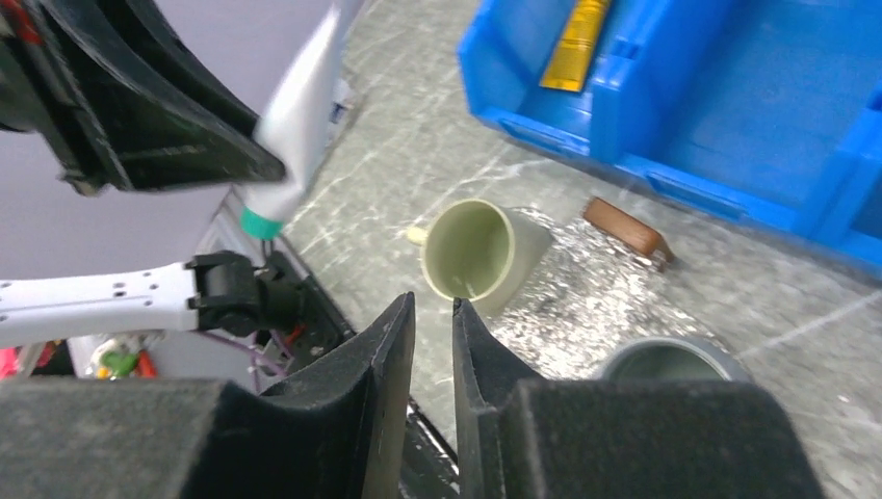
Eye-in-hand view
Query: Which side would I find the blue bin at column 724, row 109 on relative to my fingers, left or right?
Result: right
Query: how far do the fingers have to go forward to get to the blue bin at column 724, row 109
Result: 25 centimetres
